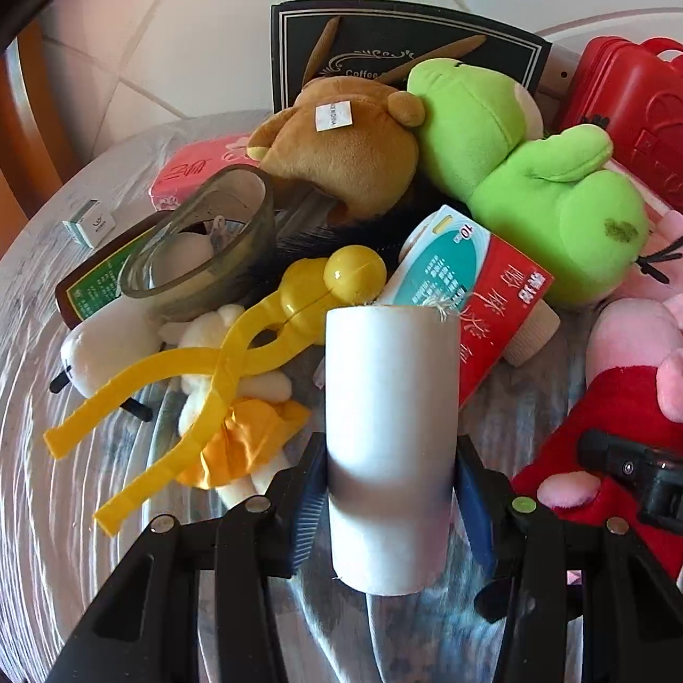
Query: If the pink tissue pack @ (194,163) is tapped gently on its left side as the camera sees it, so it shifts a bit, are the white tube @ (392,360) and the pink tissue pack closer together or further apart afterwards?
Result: closer together
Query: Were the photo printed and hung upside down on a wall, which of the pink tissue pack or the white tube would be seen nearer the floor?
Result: the pink tissue pack
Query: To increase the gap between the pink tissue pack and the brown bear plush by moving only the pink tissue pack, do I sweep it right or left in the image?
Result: left
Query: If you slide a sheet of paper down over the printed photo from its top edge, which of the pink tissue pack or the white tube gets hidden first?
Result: the pink tissue pack
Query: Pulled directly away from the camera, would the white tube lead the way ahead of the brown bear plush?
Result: no
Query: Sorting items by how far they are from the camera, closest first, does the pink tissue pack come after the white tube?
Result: yes
